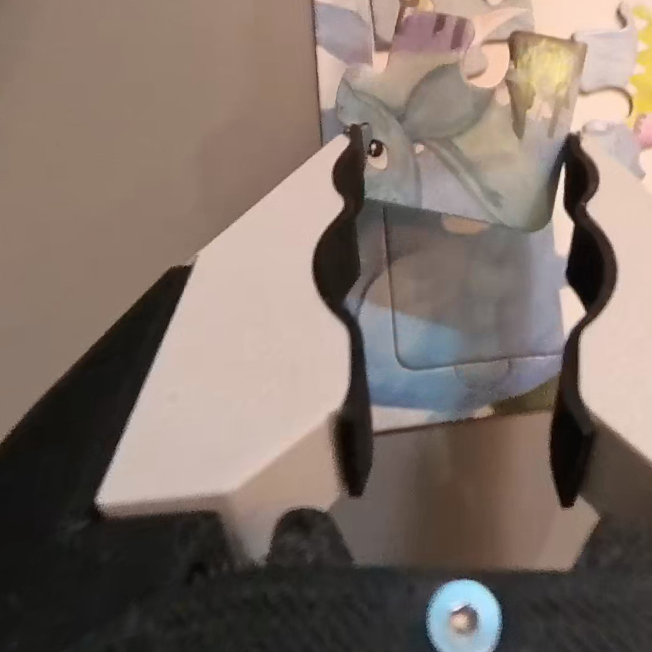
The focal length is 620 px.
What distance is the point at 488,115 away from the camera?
13.2cm

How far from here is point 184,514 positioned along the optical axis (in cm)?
7.2

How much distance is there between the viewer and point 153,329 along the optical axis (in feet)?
0.30

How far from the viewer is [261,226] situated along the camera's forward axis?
0.10 meters

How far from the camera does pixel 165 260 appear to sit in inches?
6.94

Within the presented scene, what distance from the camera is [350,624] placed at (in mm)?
57

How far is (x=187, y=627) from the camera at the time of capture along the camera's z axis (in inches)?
2.34

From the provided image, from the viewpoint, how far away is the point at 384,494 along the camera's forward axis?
0.18 meters
